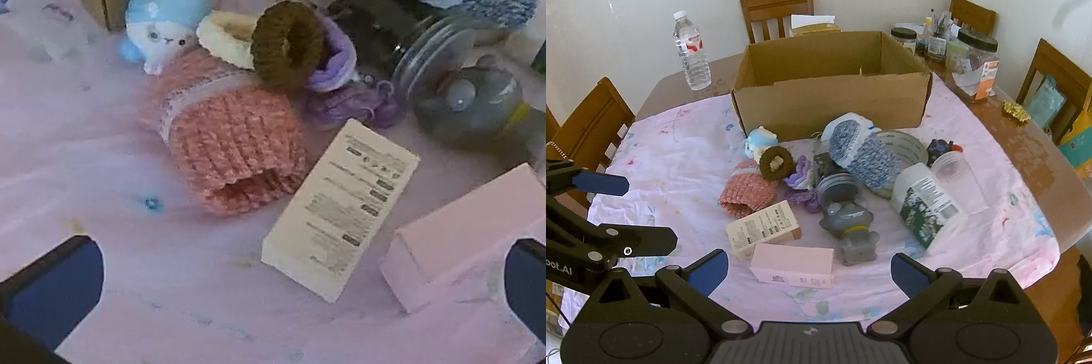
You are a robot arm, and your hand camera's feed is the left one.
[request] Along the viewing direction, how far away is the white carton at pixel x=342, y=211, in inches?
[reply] Approximately 10.7 in
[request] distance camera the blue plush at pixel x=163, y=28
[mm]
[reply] Approximately 313 mm
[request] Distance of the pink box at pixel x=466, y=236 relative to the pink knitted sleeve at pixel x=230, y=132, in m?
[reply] Approximately 0.115 m
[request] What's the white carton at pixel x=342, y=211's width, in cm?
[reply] Approximately 4.1 cm
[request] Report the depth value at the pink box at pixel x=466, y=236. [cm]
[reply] Approximately 25.7 cm
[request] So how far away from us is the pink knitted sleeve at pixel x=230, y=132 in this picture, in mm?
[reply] Approximately 280 mm
